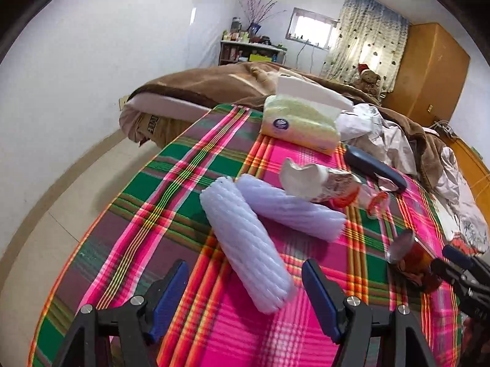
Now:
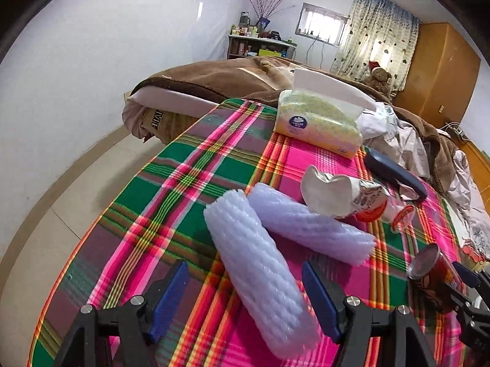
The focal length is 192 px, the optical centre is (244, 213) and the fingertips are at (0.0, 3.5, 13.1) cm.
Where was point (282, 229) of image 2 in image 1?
[264, 209]
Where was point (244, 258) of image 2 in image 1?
[233, 228]
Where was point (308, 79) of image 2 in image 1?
[290, 85]
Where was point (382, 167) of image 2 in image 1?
[360, 162]
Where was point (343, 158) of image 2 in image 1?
[324, 155]
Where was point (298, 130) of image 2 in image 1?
[281, 131]
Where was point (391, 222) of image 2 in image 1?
[366, 208]
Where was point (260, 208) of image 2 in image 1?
[245, 192]
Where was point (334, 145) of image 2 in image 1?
[315, 143]
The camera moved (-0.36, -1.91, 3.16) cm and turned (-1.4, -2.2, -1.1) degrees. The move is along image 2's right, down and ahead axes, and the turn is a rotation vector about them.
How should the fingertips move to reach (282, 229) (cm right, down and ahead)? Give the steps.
In image 1: (264, 209)
Lens distortion: small
With the camera's turn undone = (264, 209) rotated by (1.4, 2.2, 1.1) degrees = (272, 205)
Shift in y = 205 − 229 = -24 px
Pixels from centre = 205 − 213 = -8 px
Depth = (focal length × move down − pixels from centre × move ahead) ÷ shift = (192 × (-1.91) − (-8) × 3.16) ÷ (-24) = (-366.72 − (-25.28)) ÷ (-24) = -341.44 ÷ (-24) = 14.2 cm
Right of the camera = (x − centre x) × depth ÷ focal length = (282 − 244) × 14.2 ÷ 192 = 2.8 cm
Down from the camera = (y − centre y) × depth ÷ focal length = (229 − 213) × 14.2 ÷ 192 = 1.2 cm
Offset = (right, down, depth) − fingertips = (2.8, 1.2, 14.2) − (0.0, 3.5, 13.1) = (2.8, -2.3, 1.1) cm
Between the fingers? no
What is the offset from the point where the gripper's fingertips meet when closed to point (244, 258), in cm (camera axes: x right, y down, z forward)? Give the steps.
In image 1: (233, 228)
Lens distortion: small
With the camera's turn undone = (233, 228) rotated by (1.4, 2.2, 1.1) degrees = (240, 223)
Shift in y = 223 − 258 = -35 px
Pixels from centre = 223 − 213 = 10 px
Depth = (focal length × move down − pixels from centre × move ahead) ÷ shift = (192 × (-1.91) − 10 × 3.16) ÷ (-35) = (-366.72 − 31.6) ÷ (-35) = -398.32 ÷ (-35) = 11.4 cm
Right of the camera = (x − centre x) × depth ÷ focal length = (244 − 244) × 11.4 ÷ 192 = 0.0 cm
Down from the camera = (y − centre y) × depth ÷ focal length = (258 − 213) × 11.4 ÷ 192 = 2.7 cm
Offset = (right, down, depth) − fingertips = (0.0, 2.7, 11.4) − (0.0, 3.5, 13.1) = (0.0, -0.8, -1.7) cm
Between the fingers? maybe
